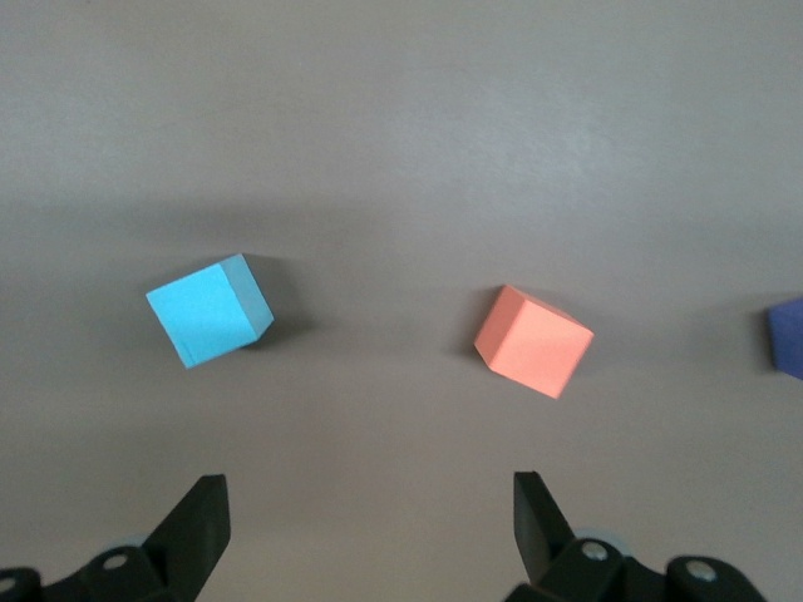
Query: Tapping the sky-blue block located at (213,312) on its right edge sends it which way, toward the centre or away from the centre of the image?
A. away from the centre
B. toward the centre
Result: A
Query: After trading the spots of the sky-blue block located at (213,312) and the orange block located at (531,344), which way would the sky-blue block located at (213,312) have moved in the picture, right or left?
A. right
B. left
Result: A
